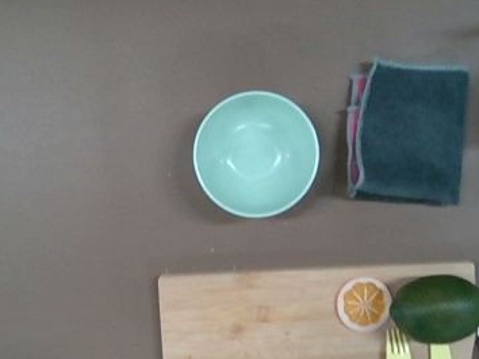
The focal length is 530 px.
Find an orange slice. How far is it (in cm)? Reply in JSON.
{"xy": [364, 298], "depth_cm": 54.0}
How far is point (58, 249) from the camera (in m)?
0.578
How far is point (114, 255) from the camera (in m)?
0.574
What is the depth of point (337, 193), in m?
0.551
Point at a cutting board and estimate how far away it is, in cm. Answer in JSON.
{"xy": [253, 340], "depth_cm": 55.6}
